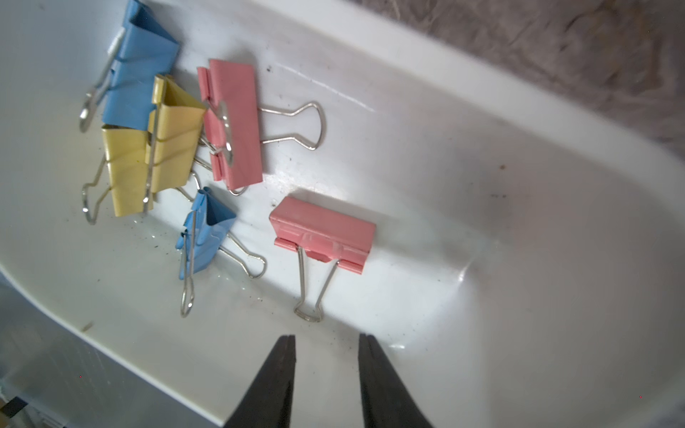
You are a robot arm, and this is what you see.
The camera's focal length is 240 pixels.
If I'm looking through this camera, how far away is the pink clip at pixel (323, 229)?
From where the picture was taken, the pink clip at pixel (323, 229) is about 4.8 inches away.
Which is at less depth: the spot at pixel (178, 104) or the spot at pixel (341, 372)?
Between the spot at pixel (178, 104) and the spot at pixel (341, 372), the one more in the foreground is the spot at pixel (178, 104).
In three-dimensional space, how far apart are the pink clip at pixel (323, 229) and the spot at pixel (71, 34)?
The distance separating the pink clip at pixel (323, 229) and the spot at pixel (71, 34) is roughly 5.8 inches.
